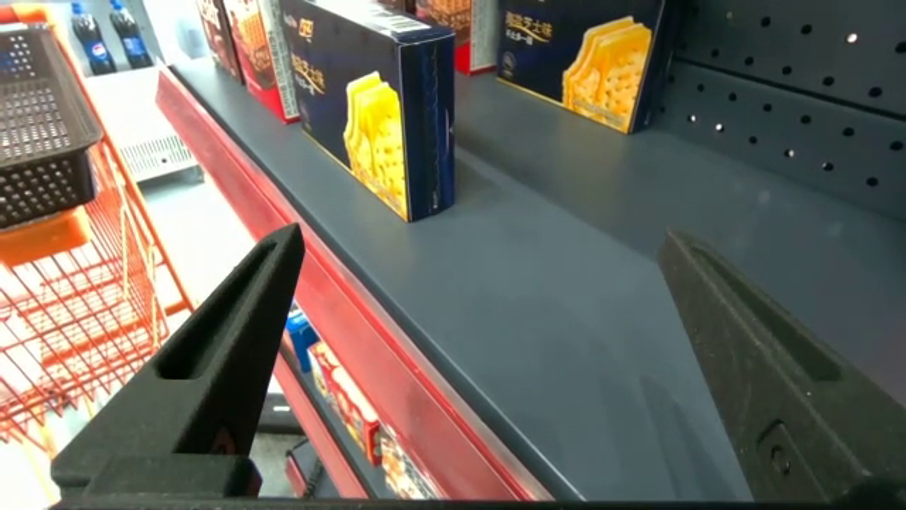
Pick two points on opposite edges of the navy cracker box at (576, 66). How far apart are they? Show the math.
True span ≈ 16.1 cm
Edges: (499, 66), (666, 66)
Span in the image = 666 − 499 = 167 px
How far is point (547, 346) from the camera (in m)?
0.225
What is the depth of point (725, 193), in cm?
32.5
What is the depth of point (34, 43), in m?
0.674
